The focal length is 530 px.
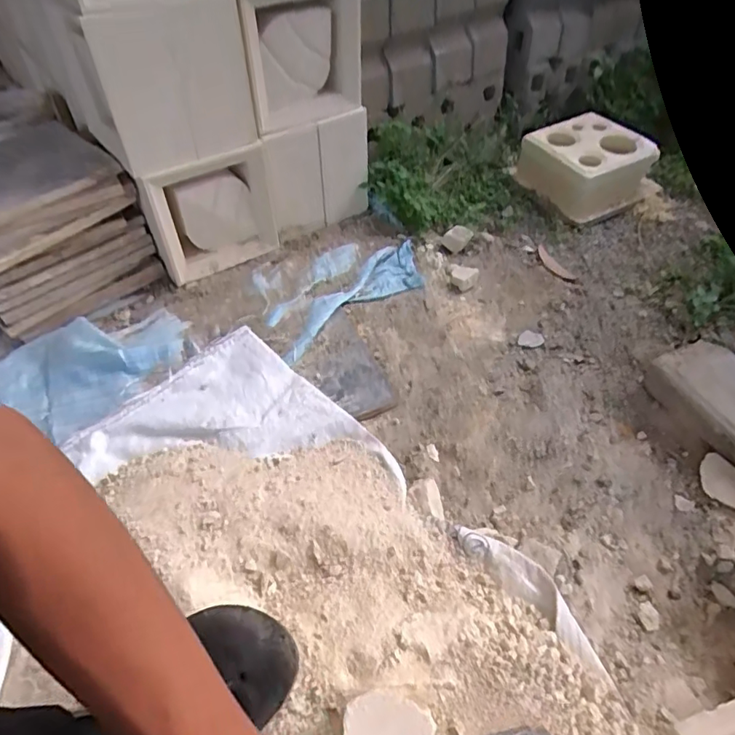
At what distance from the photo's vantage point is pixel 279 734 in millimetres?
434

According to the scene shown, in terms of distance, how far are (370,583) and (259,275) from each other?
601 mm

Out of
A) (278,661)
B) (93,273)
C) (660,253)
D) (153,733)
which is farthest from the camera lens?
(660,253)

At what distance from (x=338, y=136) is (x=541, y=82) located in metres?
0.620

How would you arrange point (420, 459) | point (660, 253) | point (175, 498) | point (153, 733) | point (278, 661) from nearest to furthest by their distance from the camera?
point (153, 733) < point (278, 661) < point (175, 498) < point (420, 459) < point (660, 253)

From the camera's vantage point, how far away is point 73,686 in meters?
0.266

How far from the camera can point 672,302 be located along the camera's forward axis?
2.950ft

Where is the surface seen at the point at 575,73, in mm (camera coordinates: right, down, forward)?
(516, -727, 1311)

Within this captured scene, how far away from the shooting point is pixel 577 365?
805 millimetres

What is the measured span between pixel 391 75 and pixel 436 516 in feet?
2.897

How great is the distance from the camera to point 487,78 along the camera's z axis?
1209 millimetres

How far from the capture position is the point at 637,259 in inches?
40.20

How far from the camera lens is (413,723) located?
41.8 centimetres

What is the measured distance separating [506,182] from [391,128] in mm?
299

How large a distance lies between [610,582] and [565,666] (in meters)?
0.120

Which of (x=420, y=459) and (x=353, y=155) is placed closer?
(x=420, y=459)

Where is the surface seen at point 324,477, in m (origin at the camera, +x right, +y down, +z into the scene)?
(-0.053, 0.137, 0.662)

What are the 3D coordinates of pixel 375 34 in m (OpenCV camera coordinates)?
(0.014, -0.628, 1.000)

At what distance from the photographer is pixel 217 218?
3.037 feet

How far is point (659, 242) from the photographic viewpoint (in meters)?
1.054

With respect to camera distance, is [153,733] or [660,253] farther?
[660,253]

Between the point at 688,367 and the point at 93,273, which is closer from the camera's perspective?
the point at 688,367

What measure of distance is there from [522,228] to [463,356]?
42.1 cm
